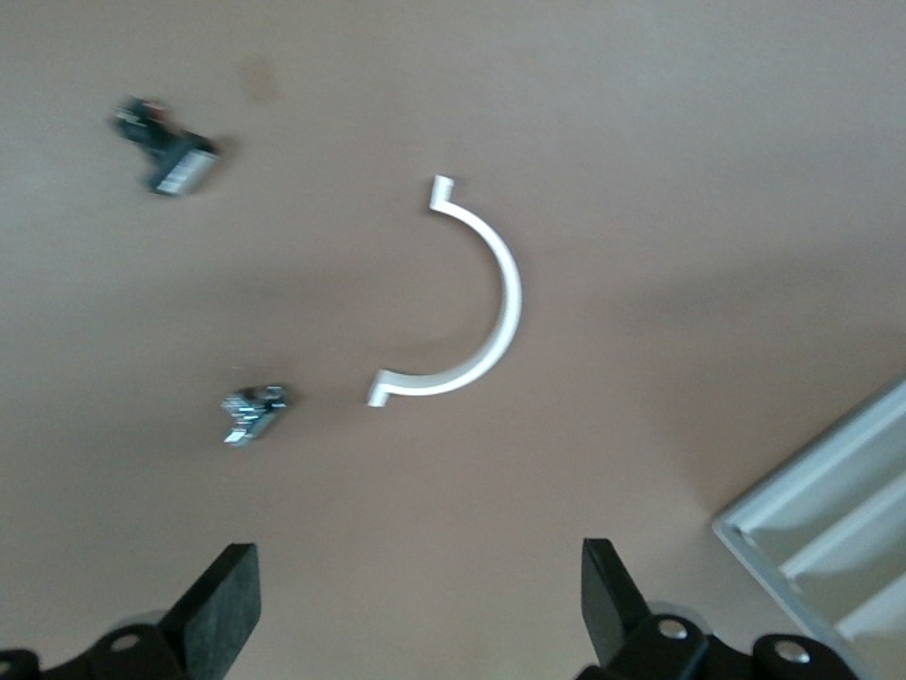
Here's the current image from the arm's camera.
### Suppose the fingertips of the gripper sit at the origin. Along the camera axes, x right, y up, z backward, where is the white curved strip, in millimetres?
54, 100, -282

